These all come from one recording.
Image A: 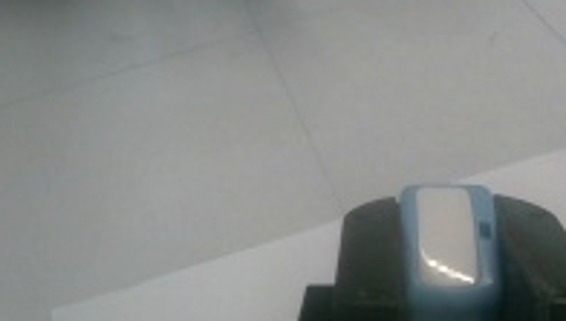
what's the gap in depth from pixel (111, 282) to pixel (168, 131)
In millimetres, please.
36 millimetres
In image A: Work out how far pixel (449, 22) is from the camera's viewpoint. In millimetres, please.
220 millimetres
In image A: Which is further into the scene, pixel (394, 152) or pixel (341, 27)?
pixel (341, 27)
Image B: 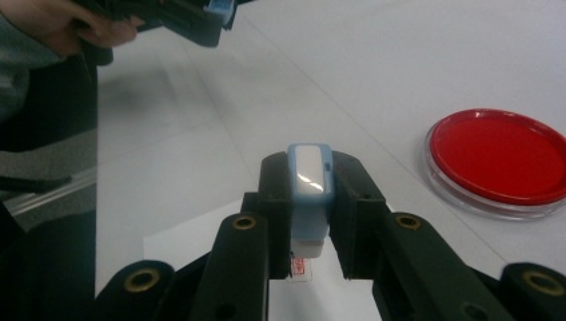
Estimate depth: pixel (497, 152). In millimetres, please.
174 millimetres
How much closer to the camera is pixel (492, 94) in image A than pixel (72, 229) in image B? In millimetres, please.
103 millimetres
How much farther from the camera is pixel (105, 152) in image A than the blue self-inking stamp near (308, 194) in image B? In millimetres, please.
129 millimetres
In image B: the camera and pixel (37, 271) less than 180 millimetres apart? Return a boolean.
false
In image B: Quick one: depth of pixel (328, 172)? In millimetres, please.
81 millimetres
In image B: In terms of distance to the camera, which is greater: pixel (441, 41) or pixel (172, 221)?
pixel (441, 41)
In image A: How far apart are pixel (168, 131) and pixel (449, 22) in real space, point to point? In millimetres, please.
103 millimetres
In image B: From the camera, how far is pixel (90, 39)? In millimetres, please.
234 millimetres
